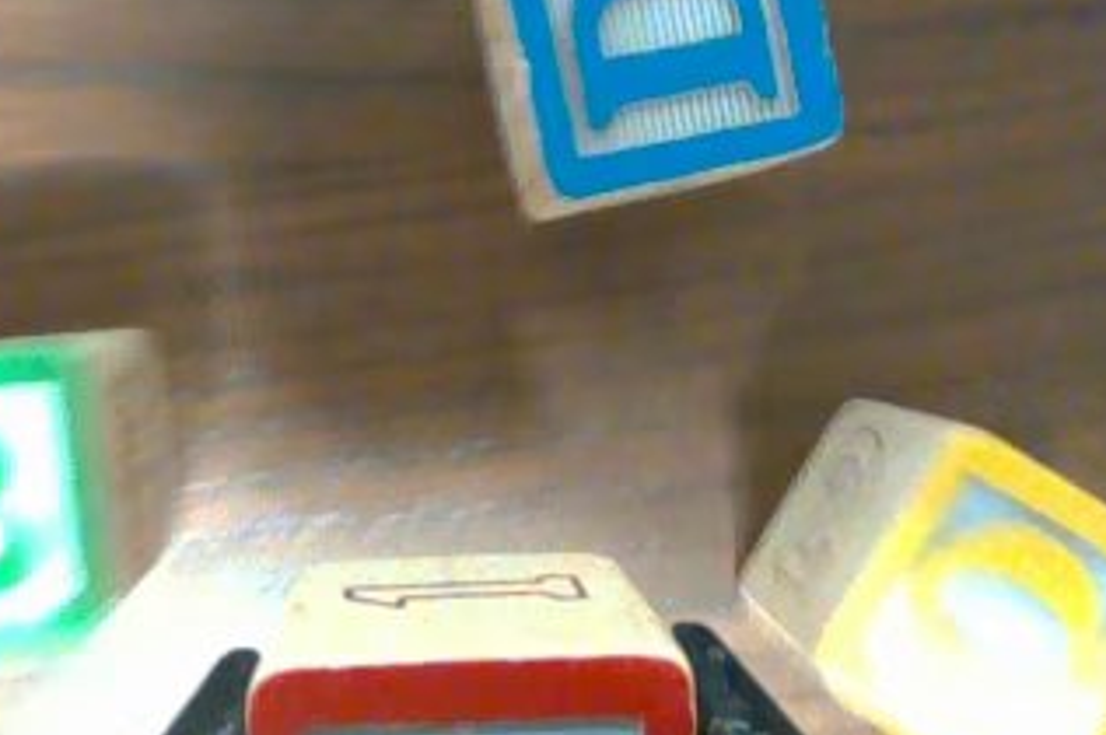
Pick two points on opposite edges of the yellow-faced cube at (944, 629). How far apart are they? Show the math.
Actual span ≈ 3.1 cm
Edge pixels: (886, 726), (1043, 469)
Span in the image = √((1043 - 886)² + (726 - 469)²) = 301 px
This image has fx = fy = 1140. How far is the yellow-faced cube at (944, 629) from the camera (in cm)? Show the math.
Distance from the camera = focal length · actual span / span in the image = 1140 · 3.1 / 301 = 11.7 cm
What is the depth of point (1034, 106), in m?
0.14
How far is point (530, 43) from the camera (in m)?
0.11
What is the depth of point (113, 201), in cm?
14.2
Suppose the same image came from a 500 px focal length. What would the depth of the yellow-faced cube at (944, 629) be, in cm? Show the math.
Distance from the camera = focal length · actual span / span in the image = 500 · 3.1 / 301 = 5.1 cm
